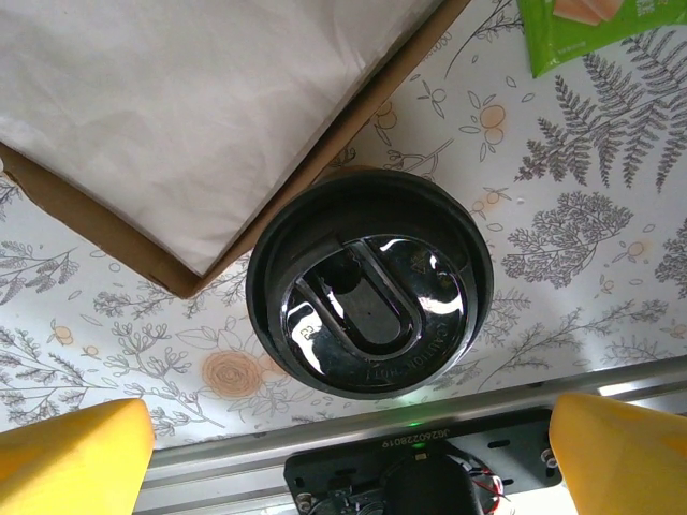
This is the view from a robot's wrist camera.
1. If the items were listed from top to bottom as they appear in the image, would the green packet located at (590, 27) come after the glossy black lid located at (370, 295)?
No
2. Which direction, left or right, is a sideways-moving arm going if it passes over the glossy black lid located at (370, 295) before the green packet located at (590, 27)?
Right
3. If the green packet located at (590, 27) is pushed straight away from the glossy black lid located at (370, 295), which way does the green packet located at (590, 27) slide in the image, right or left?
Right
